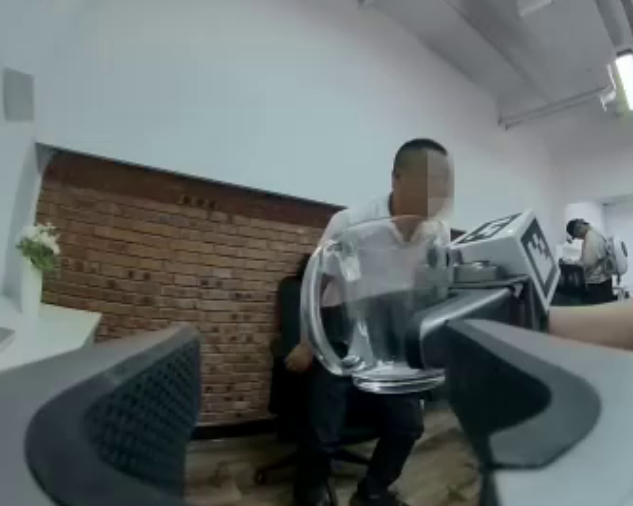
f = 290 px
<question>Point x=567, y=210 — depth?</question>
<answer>3587 mm.</answer>
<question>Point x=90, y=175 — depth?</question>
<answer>1122 mm.</answer>
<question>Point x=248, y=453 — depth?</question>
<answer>1423 mm.</answer>
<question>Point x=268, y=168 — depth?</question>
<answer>1420 mm.</answer>
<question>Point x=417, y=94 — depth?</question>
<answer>1989 mm.</answer>
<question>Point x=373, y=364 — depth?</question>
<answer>162 mm.</answer>
